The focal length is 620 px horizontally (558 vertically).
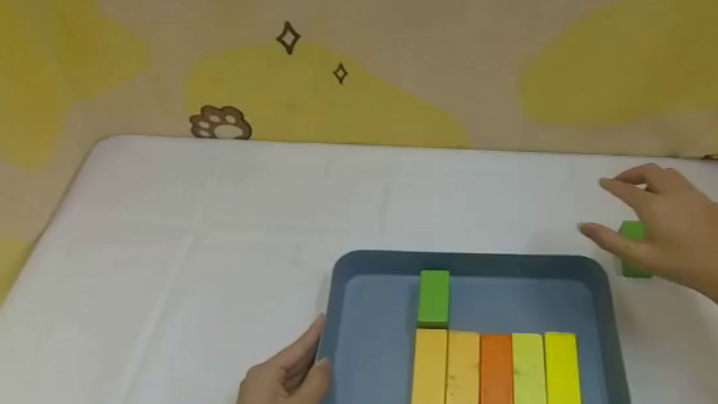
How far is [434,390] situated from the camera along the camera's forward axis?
0.557 meters

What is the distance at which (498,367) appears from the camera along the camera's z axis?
0.562 meters

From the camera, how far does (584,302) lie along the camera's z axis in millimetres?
595

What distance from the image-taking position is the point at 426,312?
1.952 ft

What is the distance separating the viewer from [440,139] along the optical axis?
29.35 inches

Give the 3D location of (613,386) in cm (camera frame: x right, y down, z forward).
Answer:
(22.8, 18.4, 54.0)

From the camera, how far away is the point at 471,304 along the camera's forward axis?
60.2 centimetres

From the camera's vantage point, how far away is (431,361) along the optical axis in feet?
1.884

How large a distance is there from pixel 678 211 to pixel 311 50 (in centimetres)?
40.9

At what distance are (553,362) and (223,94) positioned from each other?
485 millimetres

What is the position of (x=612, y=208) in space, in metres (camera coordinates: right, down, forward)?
(0.280, 0.009, 0.653)

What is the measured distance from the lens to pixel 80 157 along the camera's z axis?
0.788 metres

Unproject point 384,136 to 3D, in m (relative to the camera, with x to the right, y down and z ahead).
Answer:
(0.032, -0.088, 0.754)

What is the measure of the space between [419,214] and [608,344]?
24.5 cm

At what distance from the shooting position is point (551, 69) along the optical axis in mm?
639
